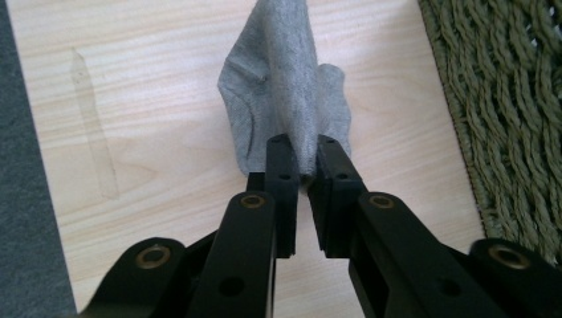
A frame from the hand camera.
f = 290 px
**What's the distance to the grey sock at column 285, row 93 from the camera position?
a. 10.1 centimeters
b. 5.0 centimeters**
a

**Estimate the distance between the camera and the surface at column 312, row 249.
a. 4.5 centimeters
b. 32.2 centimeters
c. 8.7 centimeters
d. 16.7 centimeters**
d

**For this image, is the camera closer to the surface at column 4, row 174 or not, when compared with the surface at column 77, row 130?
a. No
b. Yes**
a

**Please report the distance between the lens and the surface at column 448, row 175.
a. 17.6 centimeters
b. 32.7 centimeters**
a

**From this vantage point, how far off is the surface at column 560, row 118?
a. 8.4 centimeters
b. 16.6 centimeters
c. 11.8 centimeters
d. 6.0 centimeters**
c

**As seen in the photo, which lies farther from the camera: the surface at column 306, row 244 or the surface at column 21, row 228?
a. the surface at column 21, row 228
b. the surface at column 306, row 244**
a

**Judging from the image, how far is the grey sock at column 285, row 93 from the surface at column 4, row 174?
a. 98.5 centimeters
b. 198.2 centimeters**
a

